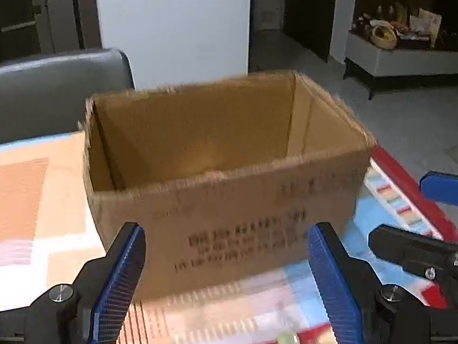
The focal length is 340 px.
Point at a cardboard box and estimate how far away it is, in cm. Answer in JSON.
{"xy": [250, 186], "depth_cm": 23.7}
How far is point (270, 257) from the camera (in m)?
0.305
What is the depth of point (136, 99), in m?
0.328
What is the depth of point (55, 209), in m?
0.392
